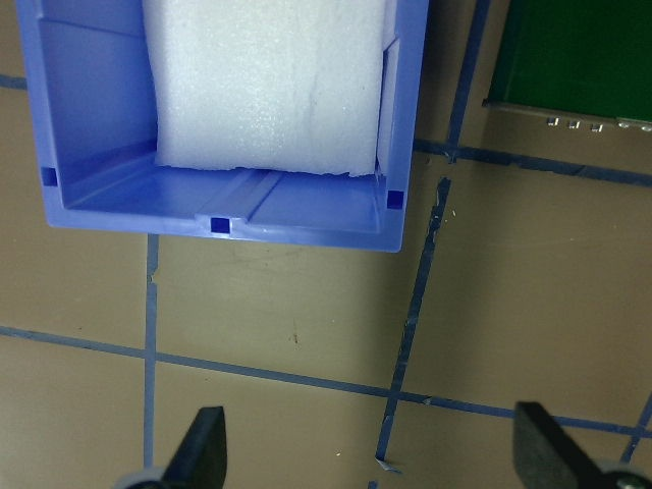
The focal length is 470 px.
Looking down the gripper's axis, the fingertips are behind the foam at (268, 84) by 194 millimetres.
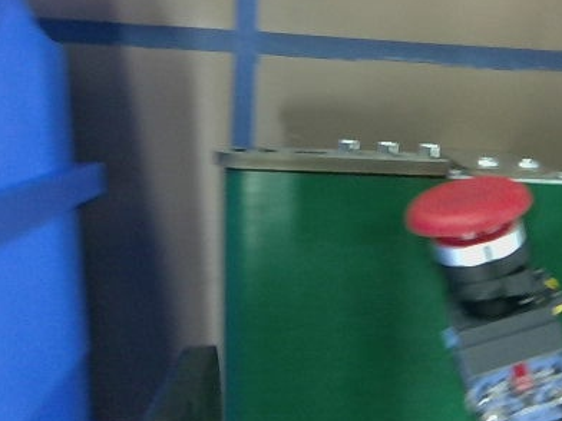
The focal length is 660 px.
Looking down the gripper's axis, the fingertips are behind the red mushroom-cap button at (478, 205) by 71 millimetres.
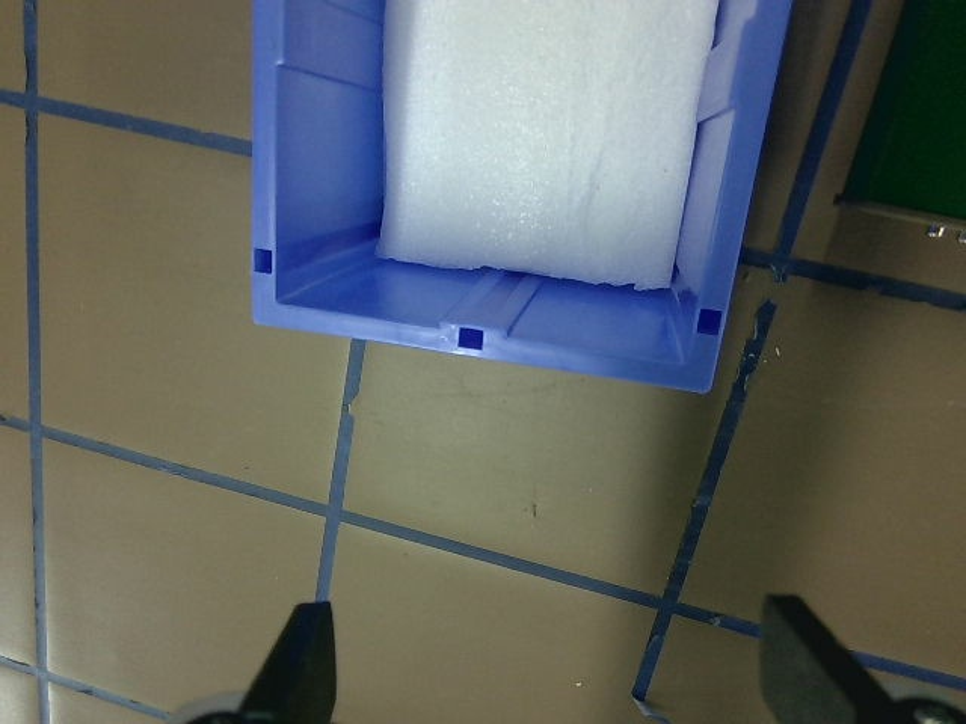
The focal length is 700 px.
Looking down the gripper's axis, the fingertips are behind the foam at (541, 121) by 226 millimetres.
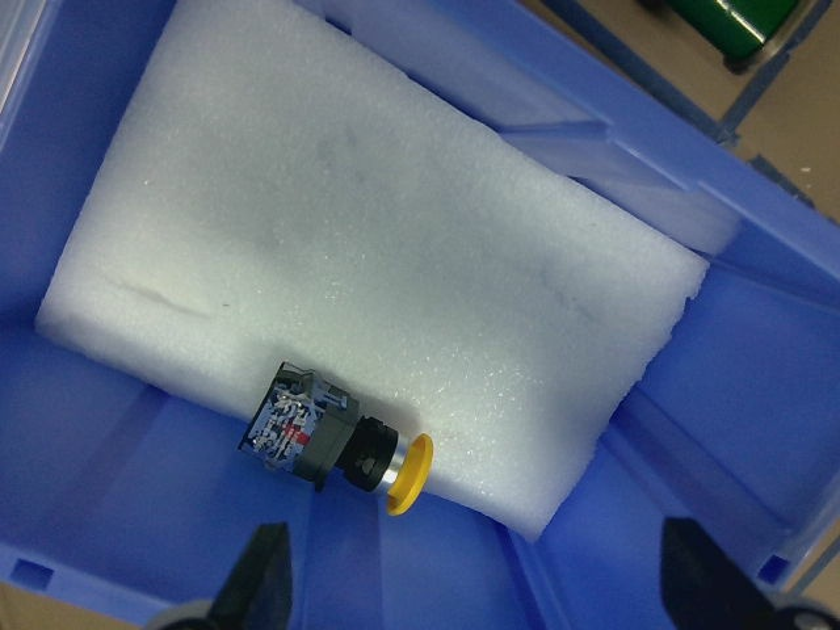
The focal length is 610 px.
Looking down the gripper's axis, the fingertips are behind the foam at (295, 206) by 107 millimetres.
